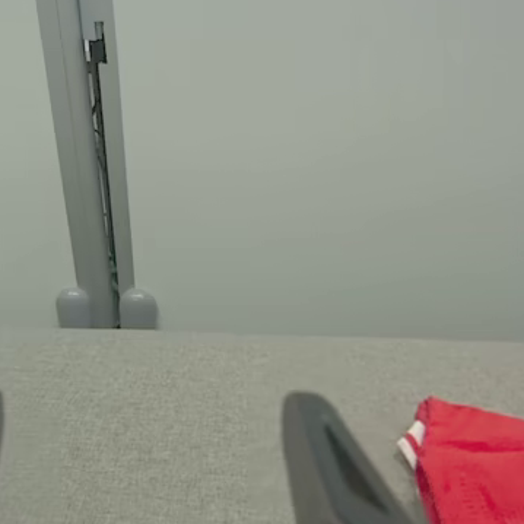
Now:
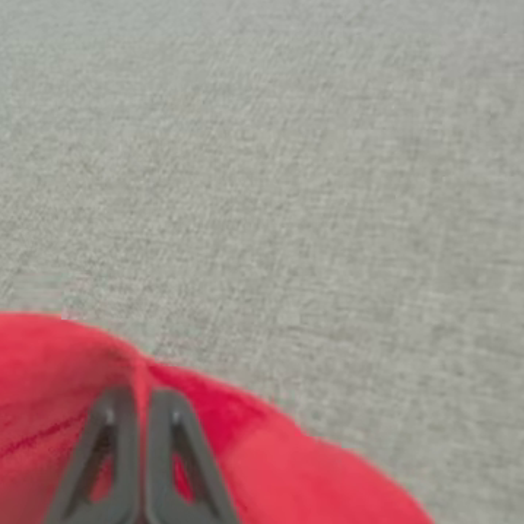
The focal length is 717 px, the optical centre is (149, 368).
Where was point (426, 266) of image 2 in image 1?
[73, 517]
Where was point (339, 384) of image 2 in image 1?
out of view
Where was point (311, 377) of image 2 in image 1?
out of view
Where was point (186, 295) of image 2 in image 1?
out of view
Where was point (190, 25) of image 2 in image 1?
out of view
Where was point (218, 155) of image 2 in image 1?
out of view
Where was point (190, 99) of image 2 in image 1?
out of view
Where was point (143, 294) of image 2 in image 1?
out of view
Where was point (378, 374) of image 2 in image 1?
out of view
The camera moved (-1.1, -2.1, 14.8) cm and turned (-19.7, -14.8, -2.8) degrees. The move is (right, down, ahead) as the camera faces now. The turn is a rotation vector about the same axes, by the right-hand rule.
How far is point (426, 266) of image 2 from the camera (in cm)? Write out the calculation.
Same point in image 1: (73, 517)
Lens distortion: small
Without the rotation = (73, 517) rotated by (19.7, 14.8, 2.8) degrees = (260, 267)
Parallax in x = 260 - 426 = -166 px
Pixels from centre = 260 - 149 = 111 px
Depth = (focal length * move right - pixels from centre * move ahead) / parallax = (717 * (-1.1) - 111 * 14.8) / (-166) = (-788.7 - 1642.8) / (-166) = -2431.5 / (-166) = 14.6 cm
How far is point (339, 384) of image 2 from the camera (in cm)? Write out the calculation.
Same point in image 1: out of view, so can't triangulate
Estimated depth: about 13.2 cm
